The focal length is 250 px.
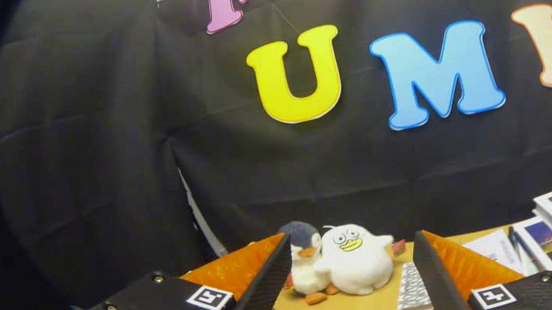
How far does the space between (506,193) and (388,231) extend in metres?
0.397

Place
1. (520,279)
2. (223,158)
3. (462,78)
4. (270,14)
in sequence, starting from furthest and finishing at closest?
(223,158)
(270,14)
(462,78)
(520,279)

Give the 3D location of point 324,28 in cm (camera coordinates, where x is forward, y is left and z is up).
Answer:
(70.7, -12.8, 46.6)

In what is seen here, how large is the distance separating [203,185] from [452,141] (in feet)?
3.159

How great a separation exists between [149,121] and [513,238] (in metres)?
1.313

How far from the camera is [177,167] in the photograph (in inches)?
44.17

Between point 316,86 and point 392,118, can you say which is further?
point 316,86

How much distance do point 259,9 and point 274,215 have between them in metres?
0.879

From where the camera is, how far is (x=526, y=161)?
1.495 feet

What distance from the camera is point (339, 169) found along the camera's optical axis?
75.9 cm

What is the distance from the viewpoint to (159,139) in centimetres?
106.9

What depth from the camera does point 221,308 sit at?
0.239ft

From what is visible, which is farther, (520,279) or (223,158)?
(223,158)

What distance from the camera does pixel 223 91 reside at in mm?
931

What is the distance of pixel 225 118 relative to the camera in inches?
37.02

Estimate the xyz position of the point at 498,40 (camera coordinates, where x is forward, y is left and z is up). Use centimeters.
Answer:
(43.4, -60.0, 38.1)

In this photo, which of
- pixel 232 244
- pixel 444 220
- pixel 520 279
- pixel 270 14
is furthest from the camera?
pixel 232 244

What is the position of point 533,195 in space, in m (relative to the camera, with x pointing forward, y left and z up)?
(0.450, -0.740, -0.167)

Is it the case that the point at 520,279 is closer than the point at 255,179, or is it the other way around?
the point at 520,279

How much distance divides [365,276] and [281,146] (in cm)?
53.9

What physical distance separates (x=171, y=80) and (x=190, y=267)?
948 millimetres

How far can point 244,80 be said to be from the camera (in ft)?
2.883

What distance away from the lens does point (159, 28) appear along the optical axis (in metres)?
1.077
